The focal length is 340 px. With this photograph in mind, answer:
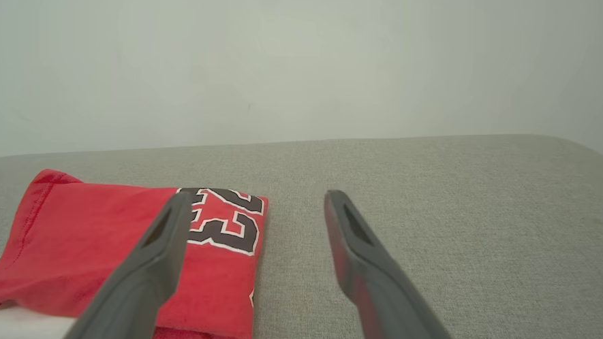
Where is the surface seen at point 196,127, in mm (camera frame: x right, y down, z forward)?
(-228, -91, 710)

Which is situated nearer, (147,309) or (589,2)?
(147,309)

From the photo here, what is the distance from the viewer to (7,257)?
0.24 meters

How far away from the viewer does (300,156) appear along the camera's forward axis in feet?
1.41

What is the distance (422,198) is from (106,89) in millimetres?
677

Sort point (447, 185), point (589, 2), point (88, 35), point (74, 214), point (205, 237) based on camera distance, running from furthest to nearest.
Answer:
point (88, 35), point (589, 2), point (447, 185), point (74, 214), point (205, 237)

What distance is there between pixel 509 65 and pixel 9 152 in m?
1.13

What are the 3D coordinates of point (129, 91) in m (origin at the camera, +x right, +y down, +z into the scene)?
(-0.368, -0.168, 0.690)

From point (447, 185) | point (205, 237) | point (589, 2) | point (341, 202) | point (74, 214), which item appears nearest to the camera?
point (341, 202)

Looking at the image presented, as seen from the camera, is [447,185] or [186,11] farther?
[186,11]

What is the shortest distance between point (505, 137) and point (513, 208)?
7.76 inches

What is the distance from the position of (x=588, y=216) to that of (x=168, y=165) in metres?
0.43

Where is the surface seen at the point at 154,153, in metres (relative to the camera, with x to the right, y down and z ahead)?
(-0.210, -0.024, 0.459)

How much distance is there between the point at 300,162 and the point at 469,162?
0.19 meters

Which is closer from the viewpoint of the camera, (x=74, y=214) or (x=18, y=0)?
(x=74, y=214)

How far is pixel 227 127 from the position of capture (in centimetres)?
70.4

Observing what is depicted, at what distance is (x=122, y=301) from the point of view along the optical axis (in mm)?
64

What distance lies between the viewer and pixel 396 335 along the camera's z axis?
0.06 meters

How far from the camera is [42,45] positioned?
66.3 centimetres

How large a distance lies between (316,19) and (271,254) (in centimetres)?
48.1

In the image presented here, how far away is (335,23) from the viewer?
1.992 ft

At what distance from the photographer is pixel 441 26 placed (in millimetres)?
595

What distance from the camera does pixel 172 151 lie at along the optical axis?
1.527ft
